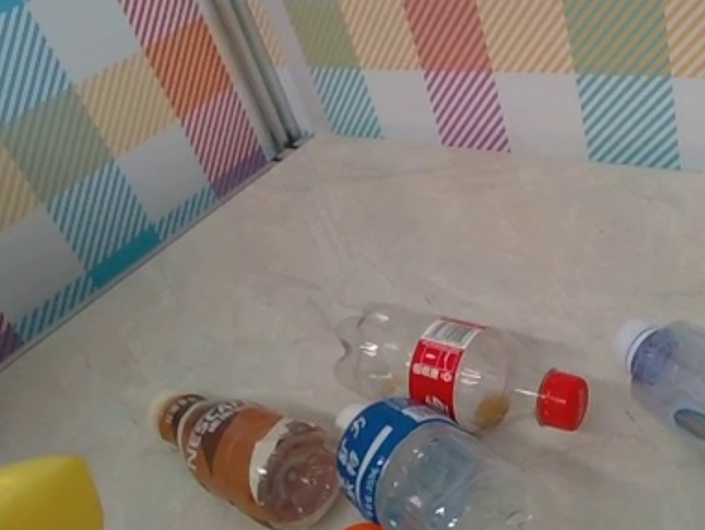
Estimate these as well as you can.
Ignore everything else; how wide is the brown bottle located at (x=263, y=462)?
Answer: Approximately 53 millimeters.
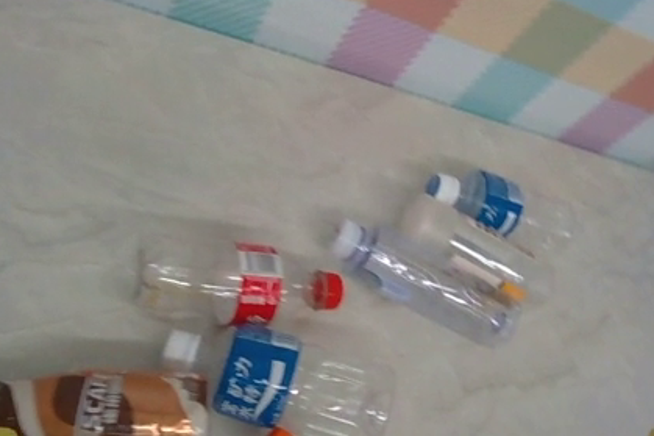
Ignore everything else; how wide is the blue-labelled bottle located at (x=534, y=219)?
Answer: Approximately 55 millimeters.
